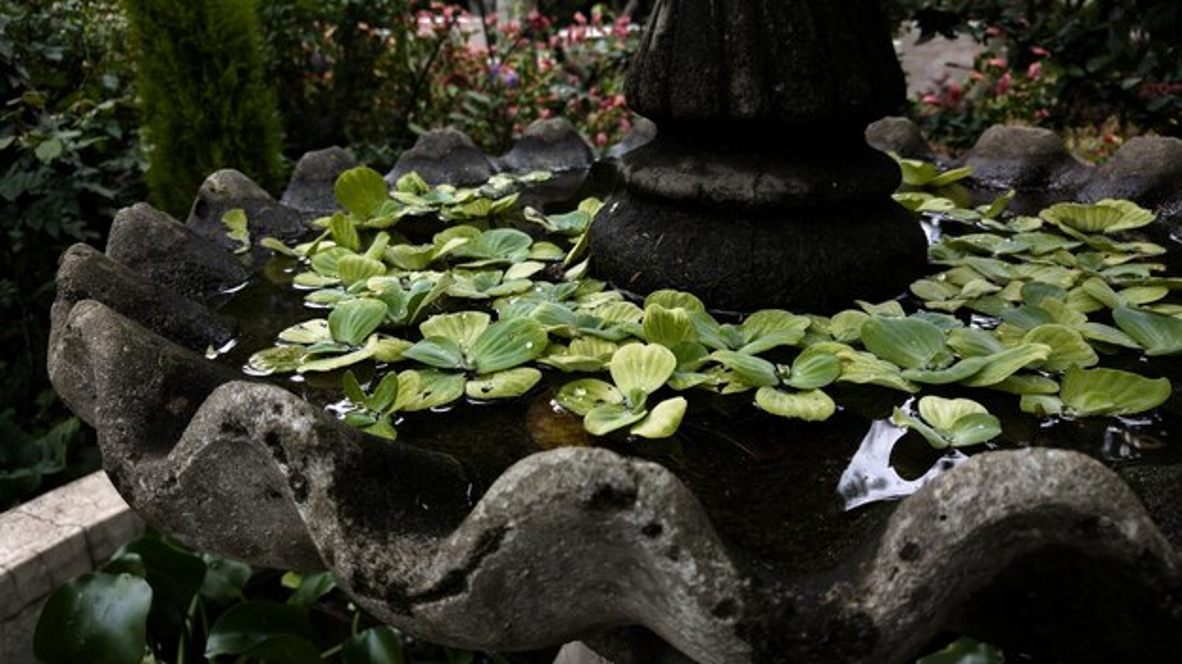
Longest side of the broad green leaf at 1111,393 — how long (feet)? 0.3 ft
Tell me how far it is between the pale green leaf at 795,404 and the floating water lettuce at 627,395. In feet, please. 0.4 ft
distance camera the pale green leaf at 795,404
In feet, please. 4.3 ft
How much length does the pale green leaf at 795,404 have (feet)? 0.2 ft
